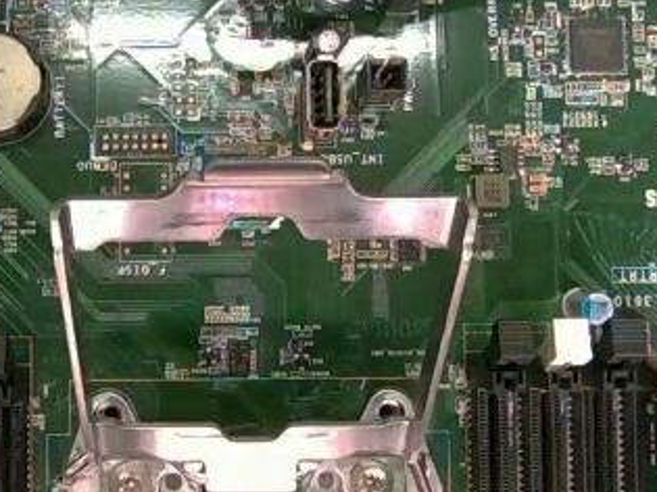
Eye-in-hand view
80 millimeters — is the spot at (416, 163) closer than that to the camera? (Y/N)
N
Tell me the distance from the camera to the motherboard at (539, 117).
approximately 177 millimeters
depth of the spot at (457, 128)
approximately 174 millimeters
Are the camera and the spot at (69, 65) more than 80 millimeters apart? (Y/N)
Y
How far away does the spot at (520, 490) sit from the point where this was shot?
approximately 167 millimeters
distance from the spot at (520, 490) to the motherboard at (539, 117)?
approximately 75 millimeters
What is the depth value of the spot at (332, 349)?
approximately 167 millimeters
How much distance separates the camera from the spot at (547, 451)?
approximately 167 millimeters
